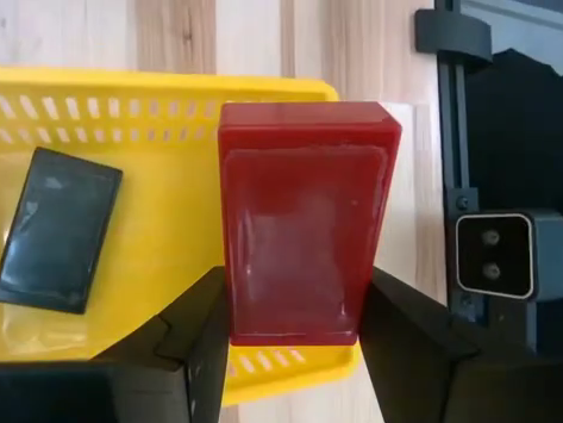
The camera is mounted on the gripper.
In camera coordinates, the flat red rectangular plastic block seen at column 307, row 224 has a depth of 87 mm.
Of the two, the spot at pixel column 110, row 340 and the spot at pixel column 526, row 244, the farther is the spot at pixel column 526, row 244.
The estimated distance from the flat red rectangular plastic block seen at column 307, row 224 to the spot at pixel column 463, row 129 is 219 mm.
